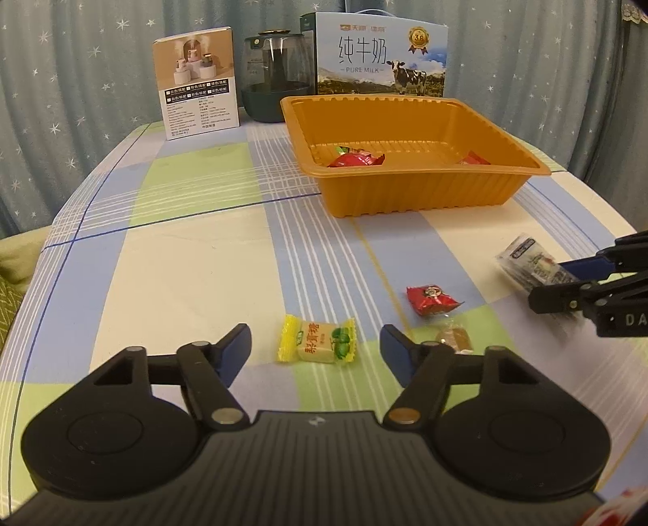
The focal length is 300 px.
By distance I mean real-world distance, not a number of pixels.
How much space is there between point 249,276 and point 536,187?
15.79 inches

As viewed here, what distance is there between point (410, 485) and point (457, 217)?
0.283 meters

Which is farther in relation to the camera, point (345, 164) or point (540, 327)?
point (345, 164)

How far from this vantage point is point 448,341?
6.63 inches

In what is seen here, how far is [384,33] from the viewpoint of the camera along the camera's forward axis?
1.396 ft

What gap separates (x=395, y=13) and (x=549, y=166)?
49.3 cm

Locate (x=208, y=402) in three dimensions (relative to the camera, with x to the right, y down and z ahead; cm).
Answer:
(-2.6, 3.5, 6.4)

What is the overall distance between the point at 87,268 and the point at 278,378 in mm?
216

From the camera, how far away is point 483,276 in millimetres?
223

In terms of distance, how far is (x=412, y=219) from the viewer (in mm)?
277

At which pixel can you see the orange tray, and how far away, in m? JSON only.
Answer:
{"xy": [405, 194], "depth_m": 0.258}

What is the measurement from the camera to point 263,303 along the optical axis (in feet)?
0.677

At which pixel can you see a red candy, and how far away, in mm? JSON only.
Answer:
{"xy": [433, 300], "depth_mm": 180}

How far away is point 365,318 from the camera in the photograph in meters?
0.197

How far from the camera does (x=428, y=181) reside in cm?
24.4

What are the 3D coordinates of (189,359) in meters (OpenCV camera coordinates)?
(-0.040, 0.032, 0.085)

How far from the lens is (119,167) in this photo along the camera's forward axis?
0.386 metres

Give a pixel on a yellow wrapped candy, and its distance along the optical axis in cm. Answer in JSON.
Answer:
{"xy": [318, 342], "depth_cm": 17.0}

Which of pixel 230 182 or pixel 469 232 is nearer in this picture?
pixel 469 232

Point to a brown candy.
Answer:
[454, 338]

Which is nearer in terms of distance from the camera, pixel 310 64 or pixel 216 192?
pixel 216 192
